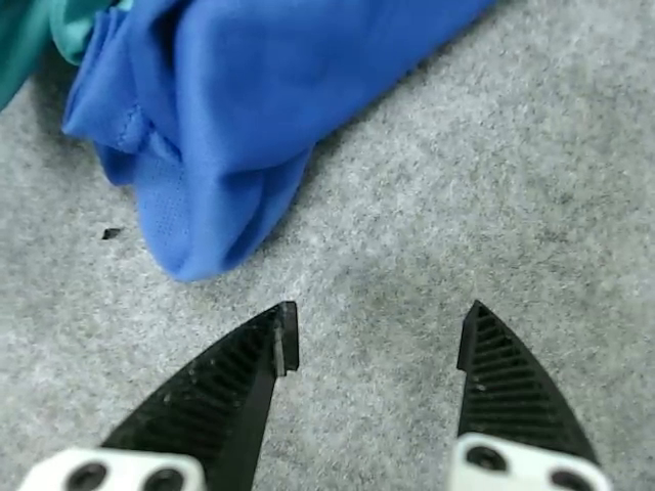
**Question:** In this picture, how far from the camera is the blue shirt near (x=246, y=92)?
**Answer:** 4.4in.

**Question:** Is point (x=144, y=85) further back in the scene than point (x=310, y=444)? True or false?
**Answer:** False.

**Question:** Could you check if point (x=94, y=364) is closer to the camera than 2.9in? True or false?
**Answer:** False.

